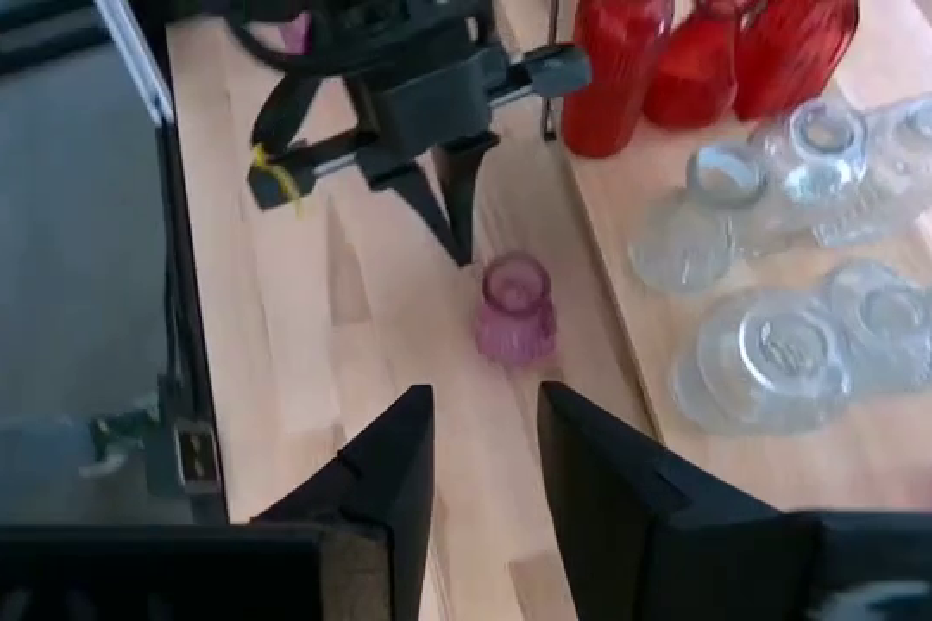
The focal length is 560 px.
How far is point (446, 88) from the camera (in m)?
0.226
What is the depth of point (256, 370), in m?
0.431
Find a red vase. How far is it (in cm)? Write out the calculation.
Position in the image: (793, 43)
Edge pixels: (736, 60), (839, 60)
Apparent span = 839 - 736 = 103 px
Actual span ≈ 6.3 cm
Distance from the camera = focal length × actual span / apparent span = 560 × 6.3 / 103 = 34.3 cm
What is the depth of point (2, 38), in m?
0.550
